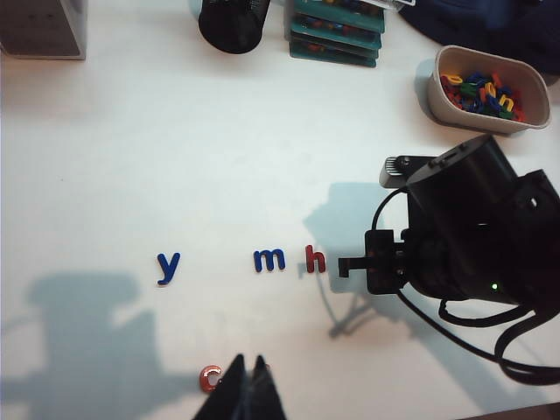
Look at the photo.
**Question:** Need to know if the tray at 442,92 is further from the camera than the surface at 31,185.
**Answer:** yep

